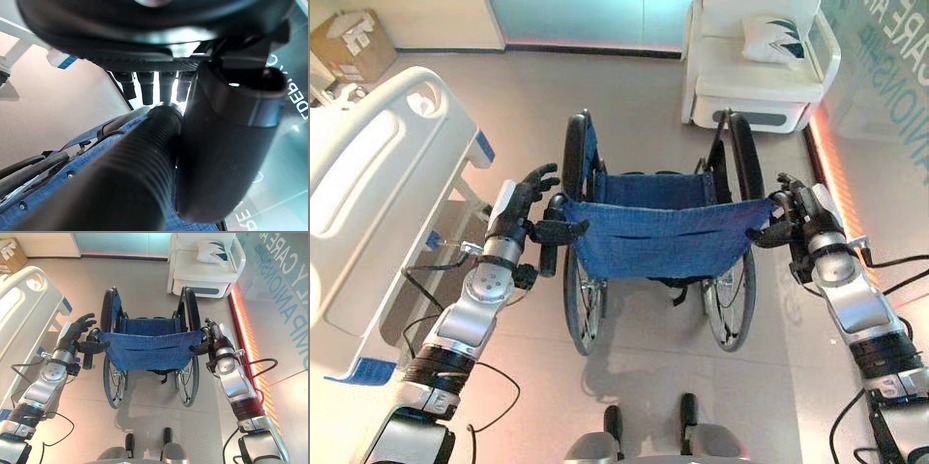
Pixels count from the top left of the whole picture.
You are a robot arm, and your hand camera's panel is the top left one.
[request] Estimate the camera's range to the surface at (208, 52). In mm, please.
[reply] I'd estimate 60 millimeters.
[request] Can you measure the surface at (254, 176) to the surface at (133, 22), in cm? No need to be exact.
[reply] Straight line: 7 centimeters.
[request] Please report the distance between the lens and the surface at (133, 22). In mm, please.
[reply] Roughly 48 millimeters from the viewpoint.
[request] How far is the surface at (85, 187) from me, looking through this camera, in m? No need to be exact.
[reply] The camera is 0.05 meters from the surface at (85, 187).
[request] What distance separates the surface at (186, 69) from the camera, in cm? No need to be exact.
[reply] The camera is 8 centimeters from the surface at (186, 69).
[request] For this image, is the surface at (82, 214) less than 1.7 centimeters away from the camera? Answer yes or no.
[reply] no
